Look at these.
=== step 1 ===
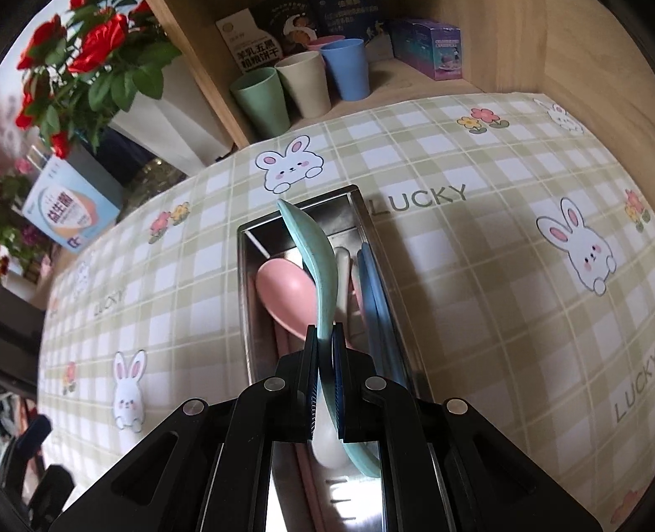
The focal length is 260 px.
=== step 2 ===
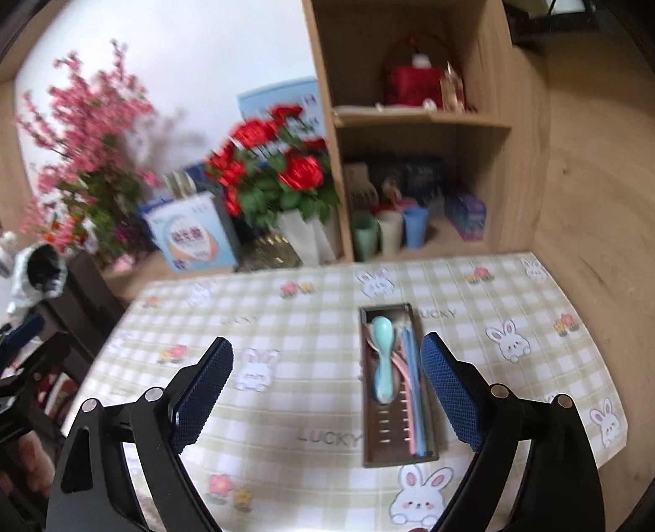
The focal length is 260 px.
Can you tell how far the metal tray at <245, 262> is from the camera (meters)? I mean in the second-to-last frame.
That's 0.176m.
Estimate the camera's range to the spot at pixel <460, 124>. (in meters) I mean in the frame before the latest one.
About 0.252m.
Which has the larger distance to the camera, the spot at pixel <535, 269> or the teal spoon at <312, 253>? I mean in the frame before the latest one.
That's the spot at pixel <535, 269>.
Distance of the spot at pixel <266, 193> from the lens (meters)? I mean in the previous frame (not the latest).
The camera is 0.266m from the spot at pixel <266, 193>.
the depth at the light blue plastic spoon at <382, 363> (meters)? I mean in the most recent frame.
Maybe 0.386m.
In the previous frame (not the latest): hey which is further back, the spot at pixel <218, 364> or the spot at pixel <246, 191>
It would be the spot at pixel <246, 191>.
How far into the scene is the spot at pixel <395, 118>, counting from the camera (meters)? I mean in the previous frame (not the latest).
I'd estimate 0.282m.
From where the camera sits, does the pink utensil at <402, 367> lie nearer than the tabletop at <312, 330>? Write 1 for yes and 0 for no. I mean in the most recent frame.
1
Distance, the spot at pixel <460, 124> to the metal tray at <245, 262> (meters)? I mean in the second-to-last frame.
Straight line: 0.288m.
